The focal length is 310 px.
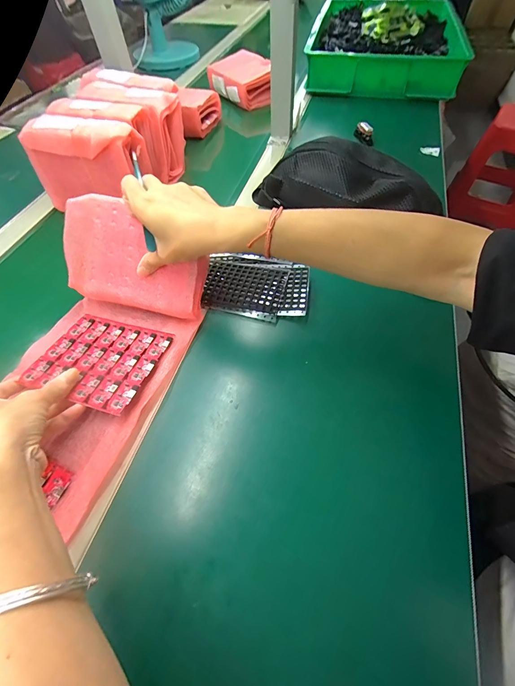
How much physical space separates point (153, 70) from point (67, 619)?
120.2 cm

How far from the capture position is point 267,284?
400mm

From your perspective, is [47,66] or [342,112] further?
[47,66]

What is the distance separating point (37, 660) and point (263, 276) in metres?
0.371

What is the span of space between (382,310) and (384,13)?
104.9 cm

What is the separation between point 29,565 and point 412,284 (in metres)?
0.352

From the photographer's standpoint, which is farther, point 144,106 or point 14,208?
point 14,208

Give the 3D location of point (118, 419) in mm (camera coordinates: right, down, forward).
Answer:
(-142, 78, 316)

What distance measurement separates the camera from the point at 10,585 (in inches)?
6.83

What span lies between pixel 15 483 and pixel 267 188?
1.603 ft

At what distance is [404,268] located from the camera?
0.276 m

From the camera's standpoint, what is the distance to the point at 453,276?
0.882 feet

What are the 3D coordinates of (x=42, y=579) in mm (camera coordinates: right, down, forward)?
(-127, 139, 183)

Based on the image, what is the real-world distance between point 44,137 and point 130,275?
0.864ft

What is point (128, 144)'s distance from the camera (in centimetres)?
44.2

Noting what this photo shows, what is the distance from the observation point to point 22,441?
233 mm

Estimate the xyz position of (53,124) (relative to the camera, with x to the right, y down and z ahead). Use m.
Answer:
(-0.290, -0.311, 0.441)

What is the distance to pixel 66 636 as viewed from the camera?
17.1 centimetres

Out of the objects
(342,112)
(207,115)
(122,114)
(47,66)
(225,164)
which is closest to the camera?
(122,114)

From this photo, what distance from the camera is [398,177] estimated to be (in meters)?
0.425

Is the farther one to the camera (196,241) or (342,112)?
(342,112)

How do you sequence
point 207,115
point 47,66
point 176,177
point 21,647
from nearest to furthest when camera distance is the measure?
point 21,647, point 176,177, point 207,115, point 47,66

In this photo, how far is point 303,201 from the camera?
487mm
